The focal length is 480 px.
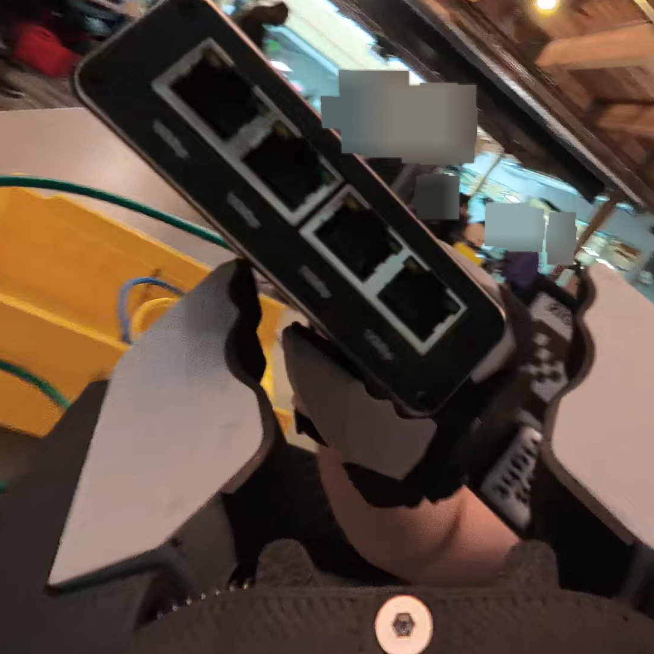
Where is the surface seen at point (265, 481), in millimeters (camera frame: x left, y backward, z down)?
(8, -76, 22)

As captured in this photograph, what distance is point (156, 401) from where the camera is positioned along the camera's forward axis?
3.54 inches

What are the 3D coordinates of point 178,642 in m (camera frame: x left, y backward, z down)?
(0.014, -0.055, 0.031)

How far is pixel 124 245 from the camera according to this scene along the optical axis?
1.772 ft

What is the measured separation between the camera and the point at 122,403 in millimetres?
91

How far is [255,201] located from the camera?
0.086 m

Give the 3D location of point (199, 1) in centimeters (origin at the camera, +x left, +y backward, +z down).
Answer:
(2.0, -8.0, -5.4)

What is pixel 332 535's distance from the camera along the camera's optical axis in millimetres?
448

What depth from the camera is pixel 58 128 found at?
1110mm

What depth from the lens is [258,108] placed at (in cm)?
8.4

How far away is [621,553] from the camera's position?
5.7cm

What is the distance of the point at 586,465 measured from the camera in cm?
6.6
